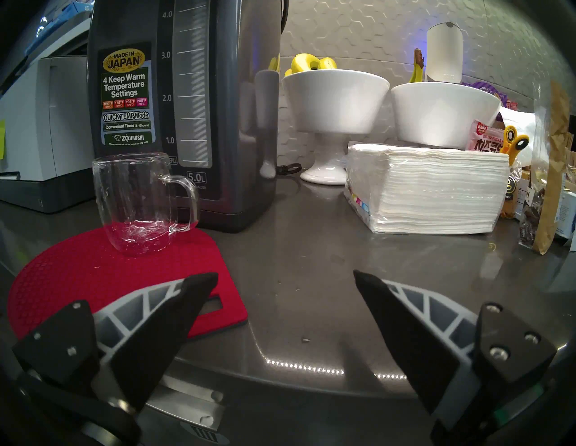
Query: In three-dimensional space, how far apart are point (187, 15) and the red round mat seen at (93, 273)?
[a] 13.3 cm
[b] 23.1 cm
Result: b
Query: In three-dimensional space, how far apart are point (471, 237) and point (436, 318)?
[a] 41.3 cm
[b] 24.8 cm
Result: b
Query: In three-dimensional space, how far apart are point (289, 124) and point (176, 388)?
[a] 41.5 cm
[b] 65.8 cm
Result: b
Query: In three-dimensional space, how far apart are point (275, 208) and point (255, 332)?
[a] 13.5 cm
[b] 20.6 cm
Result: b
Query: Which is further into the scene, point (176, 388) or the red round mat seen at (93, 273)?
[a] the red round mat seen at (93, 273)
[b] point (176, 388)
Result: a
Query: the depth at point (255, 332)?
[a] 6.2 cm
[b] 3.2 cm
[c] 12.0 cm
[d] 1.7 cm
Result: c
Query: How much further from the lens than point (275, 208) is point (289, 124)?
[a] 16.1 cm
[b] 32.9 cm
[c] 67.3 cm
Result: b
